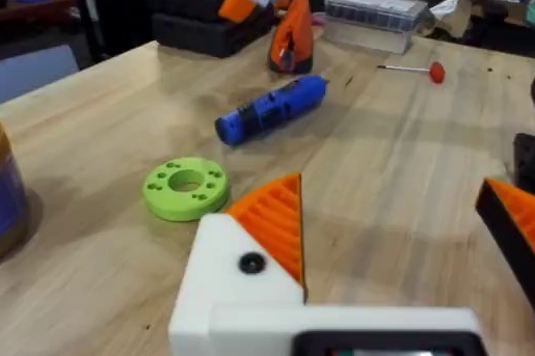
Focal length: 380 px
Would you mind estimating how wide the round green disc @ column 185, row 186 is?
Edge to edge, the round green disc @ column 185, row 186 spans 0.088 metres.
